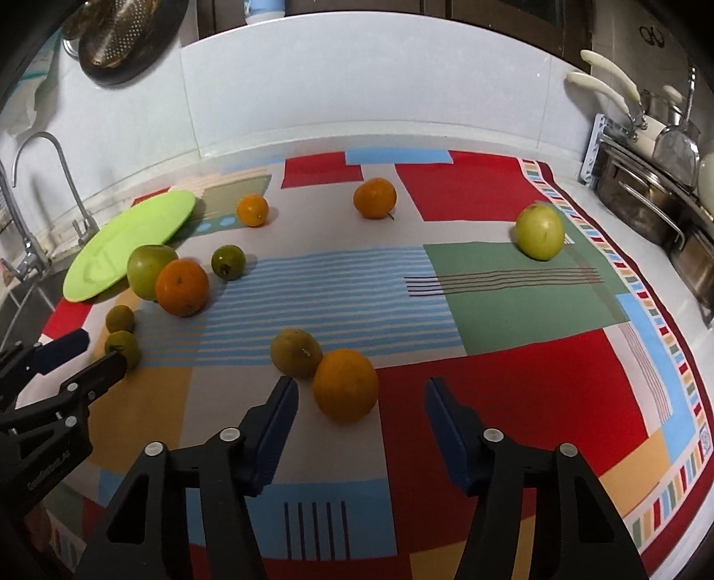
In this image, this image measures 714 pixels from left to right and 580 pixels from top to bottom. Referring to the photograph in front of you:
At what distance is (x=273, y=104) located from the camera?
0.305m

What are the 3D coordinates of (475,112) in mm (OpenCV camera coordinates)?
(184, -313, 333)

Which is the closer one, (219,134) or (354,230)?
(354,230)

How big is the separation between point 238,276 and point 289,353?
10.2cm

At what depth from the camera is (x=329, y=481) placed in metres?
0.109

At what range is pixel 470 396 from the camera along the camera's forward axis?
0.446 ft

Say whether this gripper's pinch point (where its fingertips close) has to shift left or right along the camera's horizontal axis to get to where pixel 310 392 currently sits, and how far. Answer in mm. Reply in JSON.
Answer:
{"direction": "left", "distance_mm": 28}

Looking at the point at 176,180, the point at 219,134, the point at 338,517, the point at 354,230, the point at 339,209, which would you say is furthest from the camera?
the point at 176,180

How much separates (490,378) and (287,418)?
4.43 inches

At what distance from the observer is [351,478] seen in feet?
0.362

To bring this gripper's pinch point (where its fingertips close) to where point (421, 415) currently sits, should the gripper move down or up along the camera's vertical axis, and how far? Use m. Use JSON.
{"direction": "down", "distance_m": 0.019}

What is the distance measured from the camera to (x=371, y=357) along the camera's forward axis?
0.509ft

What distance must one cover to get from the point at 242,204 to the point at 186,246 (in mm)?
78

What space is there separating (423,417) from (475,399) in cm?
3.2

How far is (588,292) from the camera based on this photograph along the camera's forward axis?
0.610 ft

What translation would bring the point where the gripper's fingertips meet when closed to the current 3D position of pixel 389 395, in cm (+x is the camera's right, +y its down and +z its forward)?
(1.4, 1.0, 1.0)

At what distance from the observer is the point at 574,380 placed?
0.135 m

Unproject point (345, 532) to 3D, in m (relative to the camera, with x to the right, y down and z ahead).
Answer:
(-0.007, 0.101, 0.092)

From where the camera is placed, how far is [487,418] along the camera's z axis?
127 mm

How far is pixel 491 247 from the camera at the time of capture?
0.734 feet

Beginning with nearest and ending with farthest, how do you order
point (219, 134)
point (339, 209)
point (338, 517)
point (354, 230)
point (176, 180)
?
1. point (338, 517)
2. point (354, 230)
3. point (339, 209)
4. point (219, 134)
5. point (176, 180)

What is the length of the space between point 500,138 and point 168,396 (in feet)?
1.777

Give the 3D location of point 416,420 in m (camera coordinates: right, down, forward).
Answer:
(0.028, 0.058, 0.129)

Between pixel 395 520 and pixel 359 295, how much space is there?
140mm

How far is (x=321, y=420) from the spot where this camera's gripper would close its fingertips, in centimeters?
3.0

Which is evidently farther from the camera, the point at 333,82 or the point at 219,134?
the point at 219,134
